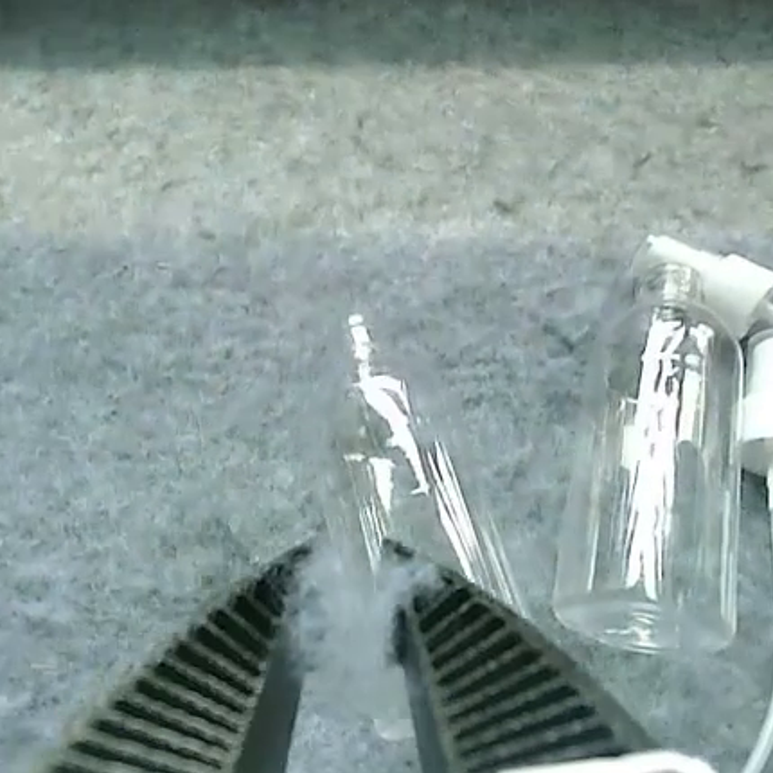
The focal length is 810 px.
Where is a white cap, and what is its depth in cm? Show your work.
Position in the image: (739, 286)
Edges: (645, 239), (759, 307)
Apparent size = sqrt((759 - 645)^2 + (307 - 239)^2) = 133 px
Physical size: about 4.1 cm
Depth = focal length * physical size / apparent size = 810 * 4.1 / 133 = 25.0 cm
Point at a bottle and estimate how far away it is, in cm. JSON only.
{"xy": [648, 552], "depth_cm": 21.3}
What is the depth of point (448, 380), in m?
0.251
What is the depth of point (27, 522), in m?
0.227
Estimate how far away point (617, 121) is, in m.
0.310
